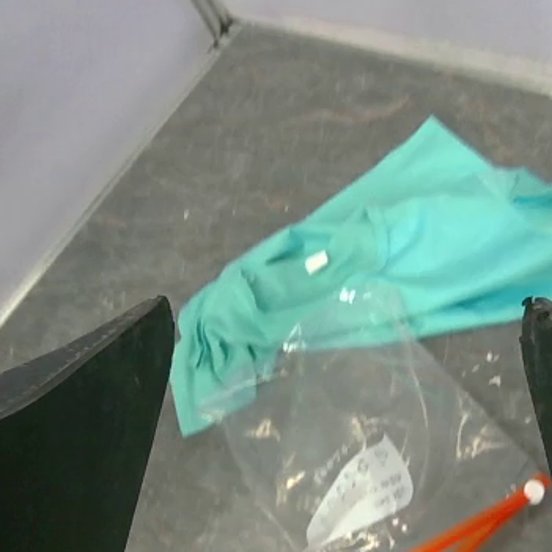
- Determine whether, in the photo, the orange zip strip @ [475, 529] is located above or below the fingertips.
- In the photo, the orange zip strip @ [475, 529] is below the fingertips.
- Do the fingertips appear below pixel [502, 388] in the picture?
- No.
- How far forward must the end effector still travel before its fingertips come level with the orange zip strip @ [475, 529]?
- 5.0 centimetres from the fingertips.
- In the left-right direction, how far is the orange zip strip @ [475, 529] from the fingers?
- Close to 10.5 centimetres to the right.
